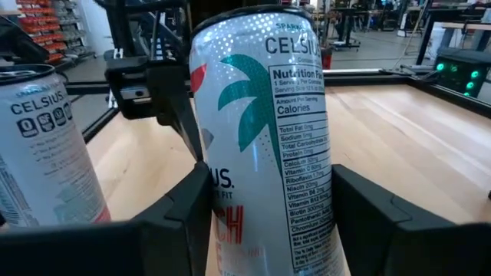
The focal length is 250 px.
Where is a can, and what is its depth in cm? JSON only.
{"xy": [261, 146], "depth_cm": 8.4}
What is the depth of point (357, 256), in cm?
7.9
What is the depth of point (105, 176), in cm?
31.6
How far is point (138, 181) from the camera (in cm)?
30.7
